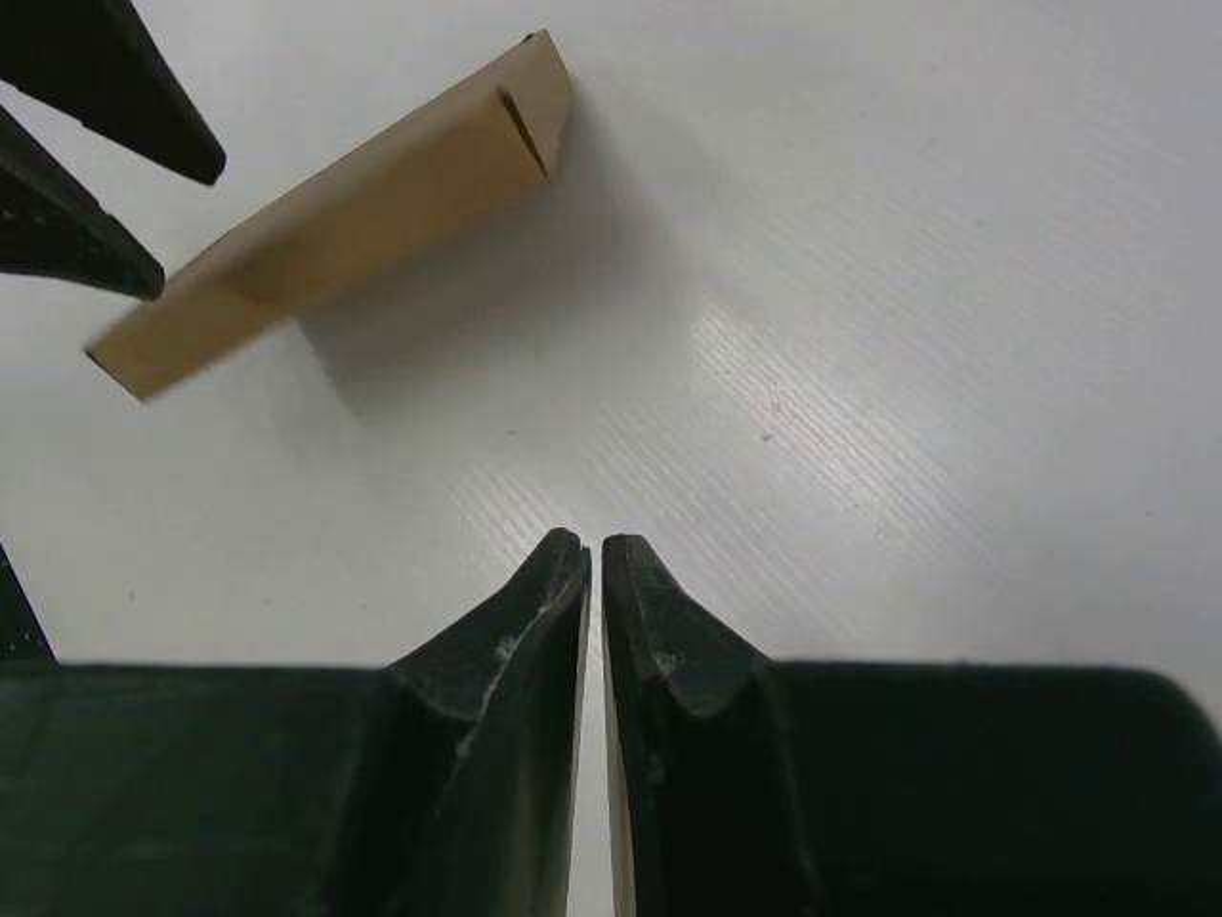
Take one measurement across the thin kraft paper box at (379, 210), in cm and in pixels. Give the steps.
Real span ~ 23.6 cm
Endpoints: (117, 382), (572, 86)
Apparent span = sqrt((572 - 117)**2 + (382 - 86)**2) = 543 px
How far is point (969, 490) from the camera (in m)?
0.273
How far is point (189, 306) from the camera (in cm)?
29.0
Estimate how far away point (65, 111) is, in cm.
26.6
